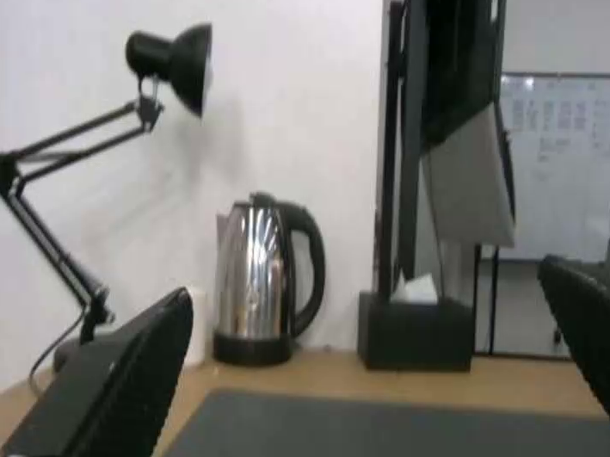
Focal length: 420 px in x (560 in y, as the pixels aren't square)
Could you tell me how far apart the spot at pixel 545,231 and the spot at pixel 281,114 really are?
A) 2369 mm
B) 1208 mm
A)
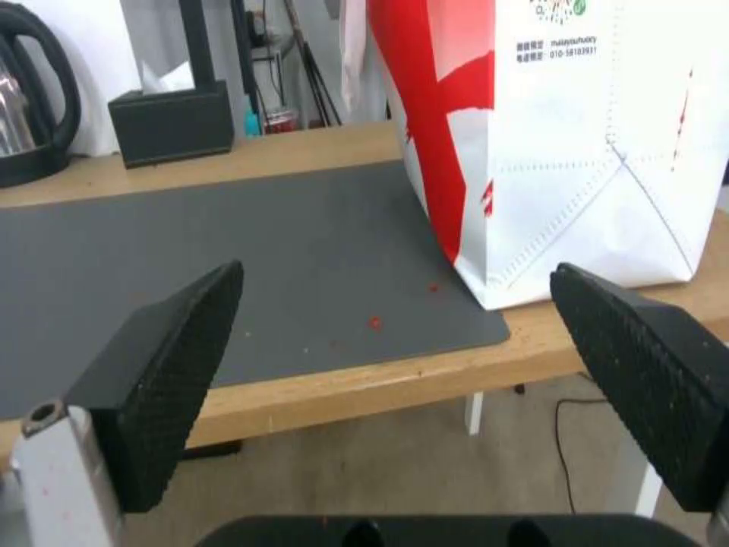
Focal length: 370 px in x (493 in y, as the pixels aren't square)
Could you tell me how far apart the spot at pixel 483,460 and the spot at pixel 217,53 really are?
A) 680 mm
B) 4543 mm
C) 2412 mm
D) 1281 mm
D)
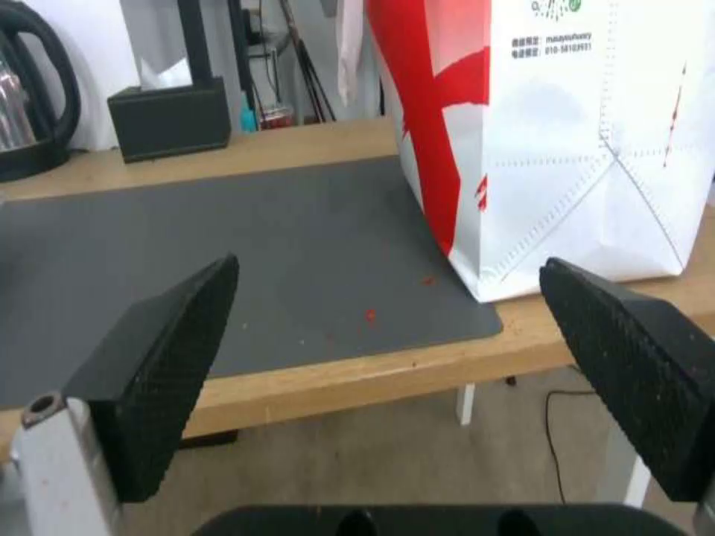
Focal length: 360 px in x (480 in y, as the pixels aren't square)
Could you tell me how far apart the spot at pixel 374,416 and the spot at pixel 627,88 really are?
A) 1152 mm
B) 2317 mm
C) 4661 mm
A)
